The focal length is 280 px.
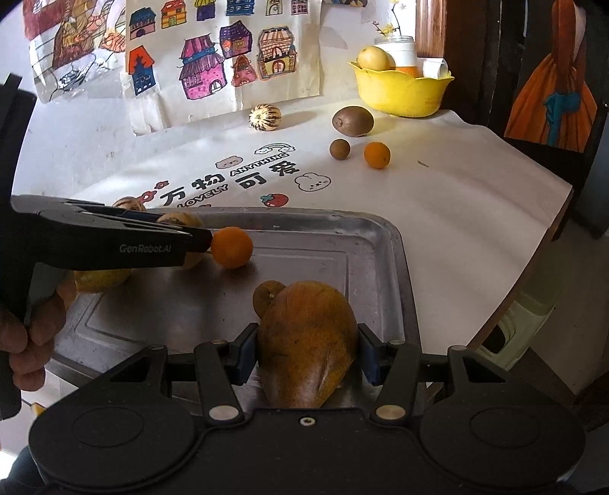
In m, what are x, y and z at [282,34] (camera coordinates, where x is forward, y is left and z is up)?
(0.393, 0.045, 0.415)

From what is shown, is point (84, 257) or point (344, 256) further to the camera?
point (344, 256)

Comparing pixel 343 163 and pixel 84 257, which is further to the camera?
pixel 343 163

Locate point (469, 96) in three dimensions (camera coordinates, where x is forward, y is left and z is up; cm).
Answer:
(57.0, -43.0, 44.0)

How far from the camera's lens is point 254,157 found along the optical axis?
1.241 ft

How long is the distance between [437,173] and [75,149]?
1.808ft

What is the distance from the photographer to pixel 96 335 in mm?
181

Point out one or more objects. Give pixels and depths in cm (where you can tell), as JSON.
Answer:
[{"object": "metal tray", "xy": [385, 243], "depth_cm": 23.2}, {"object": "small orange", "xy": [231, 246], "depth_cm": 21.7}, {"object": "mango", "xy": [308, 342], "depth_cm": 11.3}, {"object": "small brown fruit", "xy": [266, 297]}]

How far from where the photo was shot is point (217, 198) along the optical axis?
0.31m

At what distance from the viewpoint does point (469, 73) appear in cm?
51.8

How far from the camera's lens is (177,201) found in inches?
12.30

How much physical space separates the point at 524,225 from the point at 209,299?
32.9cm

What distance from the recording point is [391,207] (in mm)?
283

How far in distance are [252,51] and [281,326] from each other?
0.48 meters

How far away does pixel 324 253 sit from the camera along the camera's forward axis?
0.793ft

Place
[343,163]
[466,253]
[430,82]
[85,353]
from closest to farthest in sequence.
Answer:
[85,353] → [466,253] → [343,163] → [430,82]

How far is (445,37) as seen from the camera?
16.13 inches
